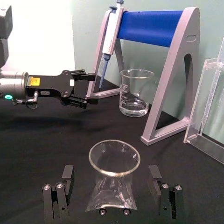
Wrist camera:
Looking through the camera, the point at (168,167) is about 0.354 m away.
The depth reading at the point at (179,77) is 0.489 m.
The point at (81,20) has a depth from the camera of 0.886 m.
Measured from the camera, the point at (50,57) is 1.025 m away.
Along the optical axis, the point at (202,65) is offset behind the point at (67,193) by 0.303 m.
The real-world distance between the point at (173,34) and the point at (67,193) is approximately 0.344 m.
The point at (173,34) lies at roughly 0.359 m from the camera.
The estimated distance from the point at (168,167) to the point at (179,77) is 0.248 m.
